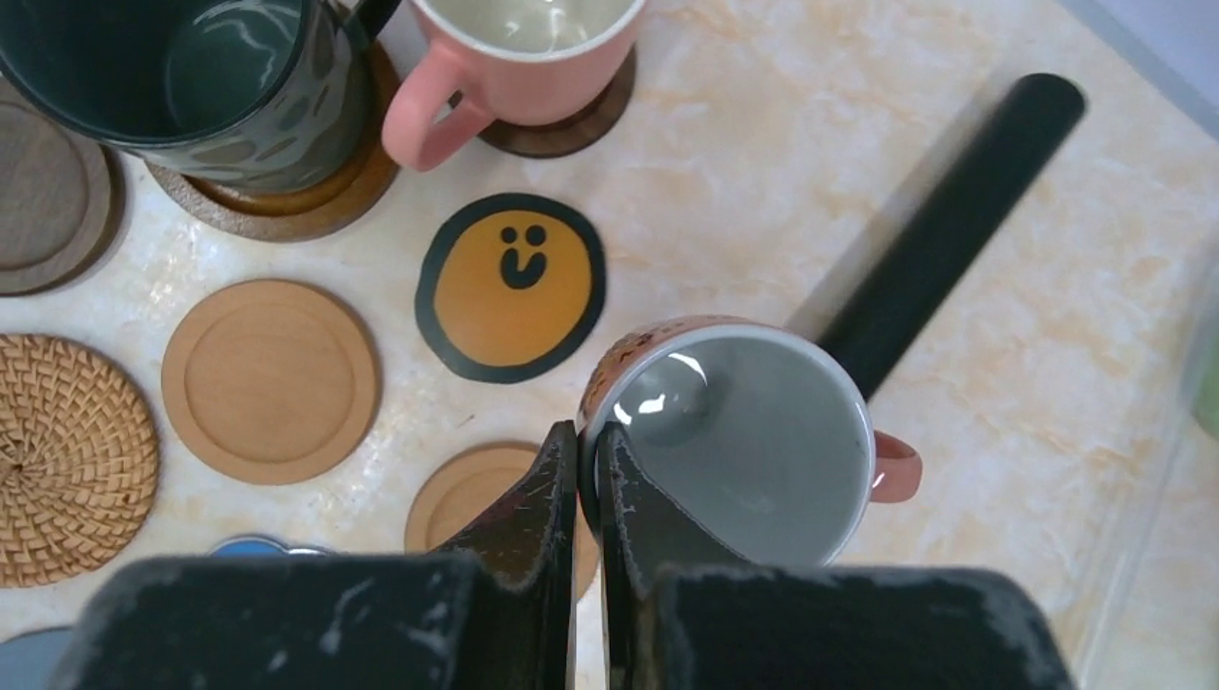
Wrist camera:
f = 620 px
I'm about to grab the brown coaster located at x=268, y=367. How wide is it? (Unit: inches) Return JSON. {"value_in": 3.6}
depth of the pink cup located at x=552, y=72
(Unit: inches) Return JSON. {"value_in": 7.4}
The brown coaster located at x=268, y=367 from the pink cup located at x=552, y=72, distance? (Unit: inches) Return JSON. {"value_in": 7.1}
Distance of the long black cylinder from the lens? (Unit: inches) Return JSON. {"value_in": 10.8}
